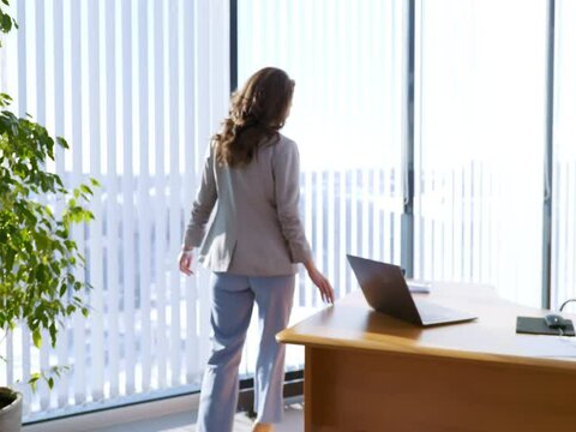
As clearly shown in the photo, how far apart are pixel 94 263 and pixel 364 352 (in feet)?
5.51

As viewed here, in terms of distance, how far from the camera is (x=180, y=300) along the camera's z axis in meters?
3.61

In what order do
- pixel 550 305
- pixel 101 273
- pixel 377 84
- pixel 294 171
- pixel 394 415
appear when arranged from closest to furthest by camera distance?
pixel 394 415
pixel 294 171
pixel 101 273
pixel 377 84
pixel 550 305

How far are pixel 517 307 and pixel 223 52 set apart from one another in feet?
6.55

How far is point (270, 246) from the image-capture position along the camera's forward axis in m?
2.84

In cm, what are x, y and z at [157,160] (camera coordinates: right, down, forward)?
(-64, -27, 351)

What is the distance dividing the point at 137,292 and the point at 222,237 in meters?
0.82

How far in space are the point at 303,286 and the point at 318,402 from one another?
162 cm

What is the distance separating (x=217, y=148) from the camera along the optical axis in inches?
113

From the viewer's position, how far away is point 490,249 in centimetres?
449

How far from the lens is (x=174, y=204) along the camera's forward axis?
356 cm

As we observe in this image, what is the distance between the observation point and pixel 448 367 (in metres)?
2.18

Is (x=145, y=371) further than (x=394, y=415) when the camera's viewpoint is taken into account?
Yes

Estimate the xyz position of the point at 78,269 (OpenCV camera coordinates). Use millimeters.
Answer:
(-964, 246, 3323)

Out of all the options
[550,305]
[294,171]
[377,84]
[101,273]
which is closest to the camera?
[294,171]

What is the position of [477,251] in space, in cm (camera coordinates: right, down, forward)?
(120, 22, 445)

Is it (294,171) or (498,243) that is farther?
(498,243)

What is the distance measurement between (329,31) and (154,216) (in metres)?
1.39

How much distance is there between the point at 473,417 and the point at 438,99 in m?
2.46

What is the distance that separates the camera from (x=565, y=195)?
4.73m

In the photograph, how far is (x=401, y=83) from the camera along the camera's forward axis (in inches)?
161

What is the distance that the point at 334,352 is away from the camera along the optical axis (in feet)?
7.48

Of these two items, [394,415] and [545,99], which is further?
[545,99]
